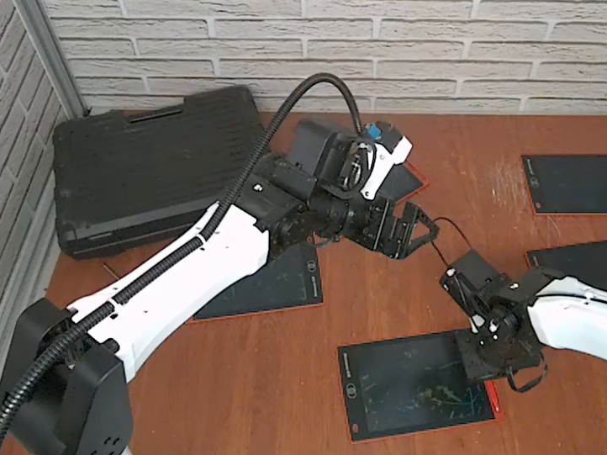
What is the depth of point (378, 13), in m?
1.095
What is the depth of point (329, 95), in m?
1.240
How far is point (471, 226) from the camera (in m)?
1.072
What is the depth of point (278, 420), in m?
0.856
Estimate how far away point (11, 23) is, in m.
1.024
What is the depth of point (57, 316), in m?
0.459
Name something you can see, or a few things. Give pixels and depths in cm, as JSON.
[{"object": "black plastic tool case", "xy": [139, 173], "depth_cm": 106.4}]
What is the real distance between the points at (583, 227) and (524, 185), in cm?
12.6
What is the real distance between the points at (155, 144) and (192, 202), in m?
0.203
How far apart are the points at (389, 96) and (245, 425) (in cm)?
68.5
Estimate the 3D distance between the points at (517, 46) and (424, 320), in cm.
55.1
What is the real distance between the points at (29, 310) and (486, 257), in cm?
74.2
